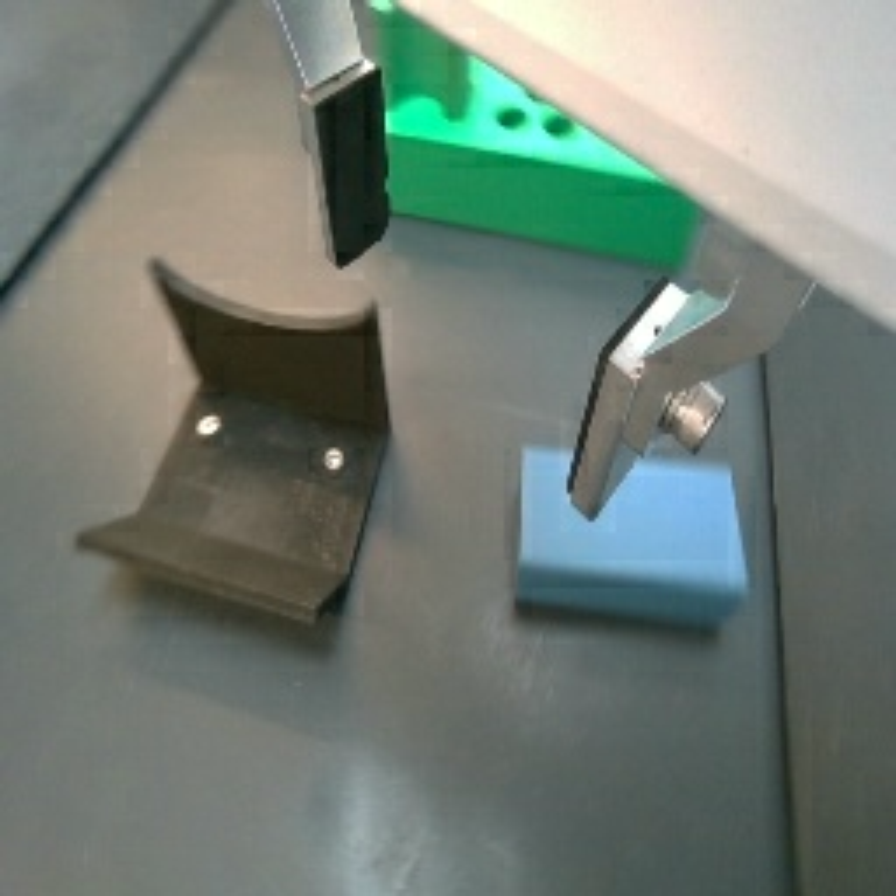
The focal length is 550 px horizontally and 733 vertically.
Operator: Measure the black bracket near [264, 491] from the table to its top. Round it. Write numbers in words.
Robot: Six centimetres.
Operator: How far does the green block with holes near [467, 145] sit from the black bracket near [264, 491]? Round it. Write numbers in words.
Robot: Twenty-one centimetres.
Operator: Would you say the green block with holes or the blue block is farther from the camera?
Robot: The green block with holes.
